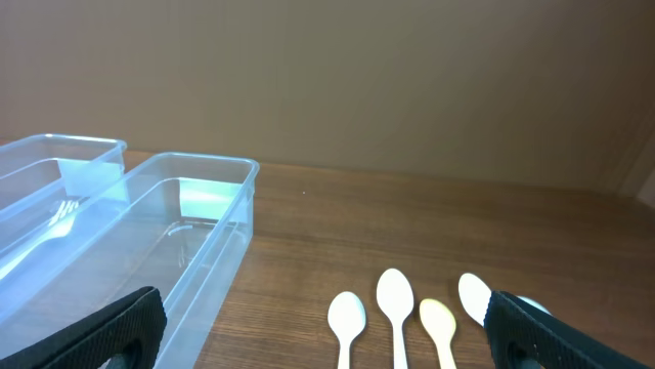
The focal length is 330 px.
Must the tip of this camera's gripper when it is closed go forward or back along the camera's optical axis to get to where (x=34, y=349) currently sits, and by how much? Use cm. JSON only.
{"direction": "back", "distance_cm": 3.5}

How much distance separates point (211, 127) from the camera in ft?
2.039

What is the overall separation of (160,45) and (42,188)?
291 mm

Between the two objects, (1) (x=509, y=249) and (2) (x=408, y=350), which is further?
(1) (x=509, y=249)

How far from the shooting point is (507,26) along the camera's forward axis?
500 millimetres

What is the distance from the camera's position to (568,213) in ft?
1.761

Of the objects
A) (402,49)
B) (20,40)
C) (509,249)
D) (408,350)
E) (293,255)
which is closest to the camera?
(408,350)

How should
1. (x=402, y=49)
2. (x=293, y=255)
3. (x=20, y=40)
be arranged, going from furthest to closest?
(x=20, y=40), (x=402, y=49), (x=293, y=255)

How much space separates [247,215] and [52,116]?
1.762 ft

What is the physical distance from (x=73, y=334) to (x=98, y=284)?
0.334m

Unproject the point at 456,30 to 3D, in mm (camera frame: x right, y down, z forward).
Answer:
(204, -236, 509)

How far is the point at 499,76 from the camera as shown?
53.6 centimetres

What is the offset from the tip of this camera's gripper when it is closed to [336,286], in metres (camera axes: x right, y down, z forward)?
(0.013, 0.076, 0.262)

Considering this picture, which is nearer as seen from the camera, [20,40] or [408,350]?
[408,350]

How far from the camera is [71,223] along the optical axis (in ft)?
0.992

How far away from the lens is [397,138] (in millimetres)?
601

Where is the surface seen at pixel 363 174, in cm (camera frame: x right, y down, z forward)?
(7.3, -1.6, 61.8)

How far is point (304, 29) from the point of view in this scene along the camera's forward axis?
0.526 m

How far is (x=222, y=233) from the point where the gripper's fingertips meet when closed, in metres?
0.217

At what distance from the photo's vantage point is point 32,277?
0.281m

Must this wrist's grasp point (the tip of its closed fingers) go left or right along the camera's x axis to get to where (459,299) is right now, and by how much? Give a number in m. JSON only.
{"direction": "right", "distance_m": 0.143}

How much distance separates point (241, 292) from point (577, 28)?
23.63 inches

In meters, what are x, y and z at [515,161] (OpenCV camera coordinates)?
(0.348, -0.040, 0.602)

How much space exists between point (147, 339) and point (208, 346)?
225 mm

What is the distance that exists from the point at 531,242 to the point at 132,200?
1.676ft

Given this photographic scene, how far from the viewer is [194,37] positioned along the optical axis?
54.5 cm
